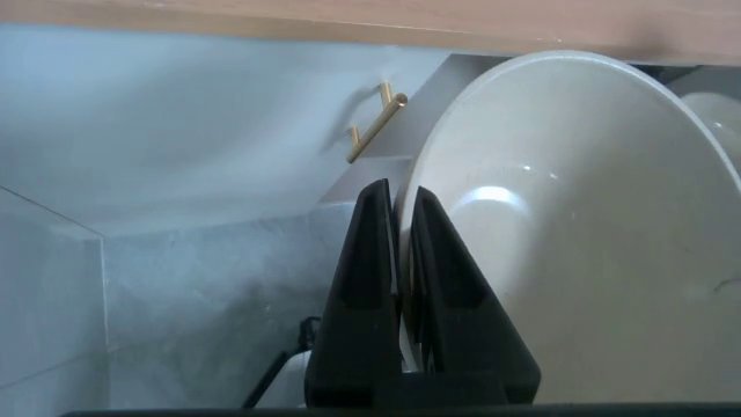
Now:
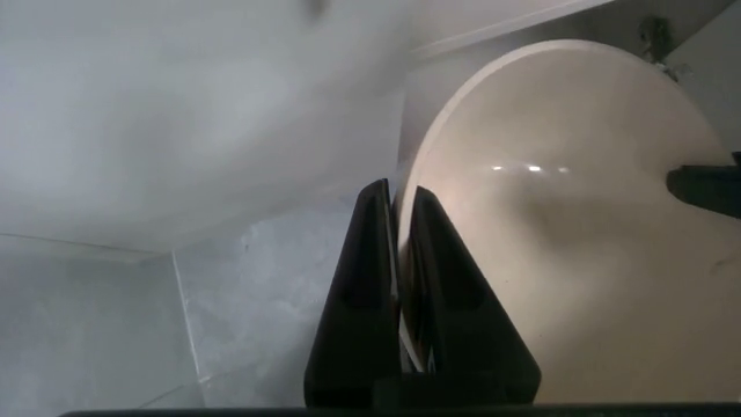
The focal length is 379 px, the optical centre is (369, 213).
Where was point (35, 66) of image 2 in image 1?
[210, 161]
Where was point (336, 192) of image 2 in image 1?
[265, 216]
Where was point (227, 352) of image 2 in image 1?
[139, 328]
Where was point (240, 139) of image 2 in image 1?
[247, 187]
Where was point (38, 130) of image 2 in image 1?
[173, 176]
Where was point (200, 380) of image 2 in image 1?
[109, 350]
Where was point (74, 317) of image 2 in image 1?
[47, 279]
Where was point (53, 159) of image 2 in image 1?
[157, 185]
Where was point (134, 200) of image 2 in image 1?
[155, 206]
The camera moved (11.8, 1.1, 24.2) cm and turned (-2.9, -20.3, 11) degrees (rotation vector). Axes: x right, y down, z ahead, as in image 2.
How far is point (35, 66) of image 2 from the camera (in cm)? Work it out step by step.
Same point in image 1: (210, 161)
Lens distortion: small
Without the rotation = (210, 161) rotated by (2.9, 20.3, -11) degrees = (343, 163)
Disparity in x = 343 - 35 = 308 px
Pixels from centre = 343 - 369 = -26 px
Depth = (focal length * move right - pixels from centre * move ahead) / disparity = (379 * 11.8 - (-26) * 24.2) / 308 = (4472.2 - (-629.2)) / 308 = 5101.4 / 308 = 16.6 cm
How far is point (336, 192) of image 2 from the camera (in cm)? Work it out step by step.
Same point in image 1: (265, 216)
Lens distortion: small
Without the rotation = (265, 216) rotated by (2.9, 20.3, -11) degrees = (402, 203)
Disparity in x = 402 - 336 = 66 px
Pixels from centre = 402 - 369 = 33 px
Depth = (focal length * move right - pixels from centre * move ahead) / disparity = (379 * 11.8 - 33 * 24.2) / 66 = (4472.2 - 798.6) / 66 = 3673.6 / 66 = 55.7 cm
